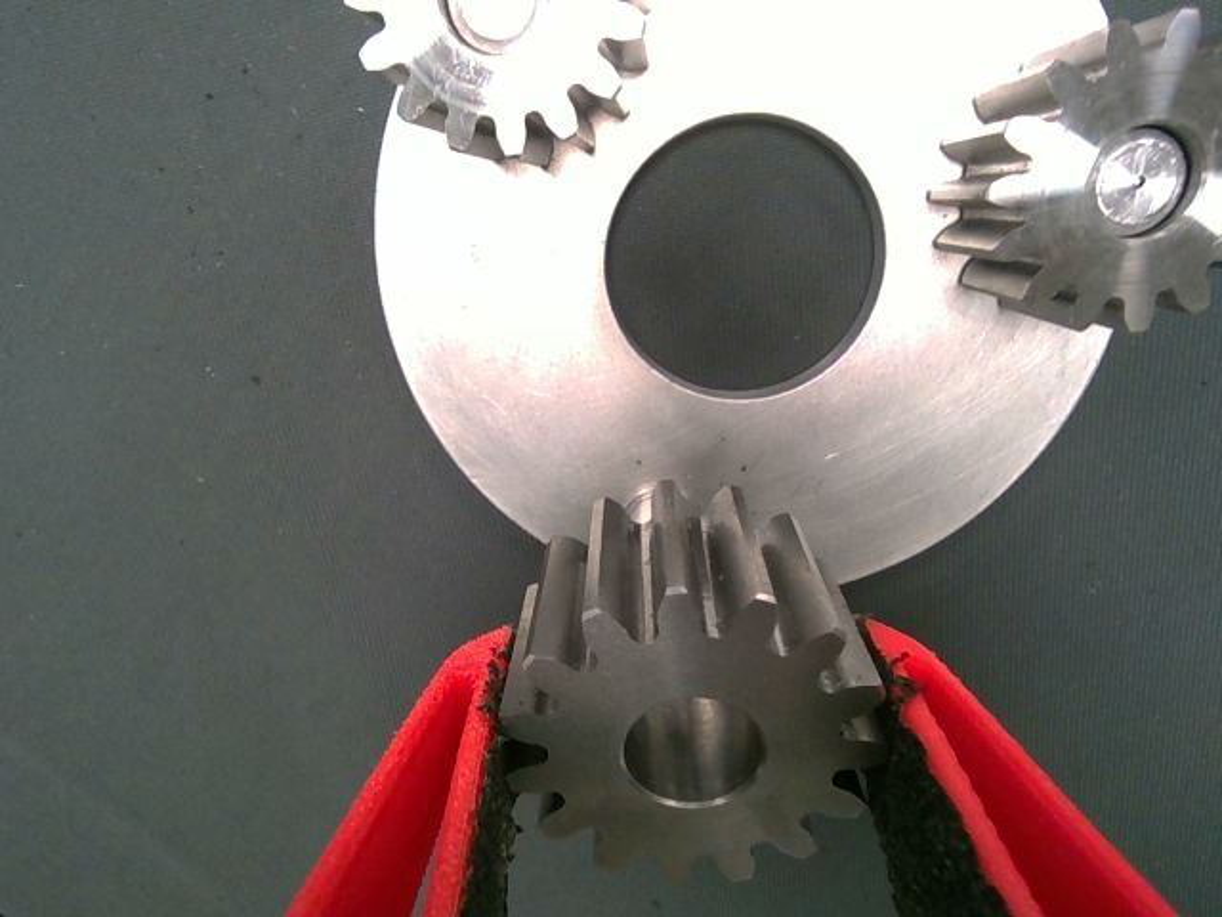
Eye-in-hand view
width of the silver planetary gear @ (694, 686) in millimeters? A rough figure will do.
I'd estimate 40mm.
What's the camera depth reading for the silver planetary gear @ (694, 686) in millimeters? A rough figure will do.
Estimated at 76mm.
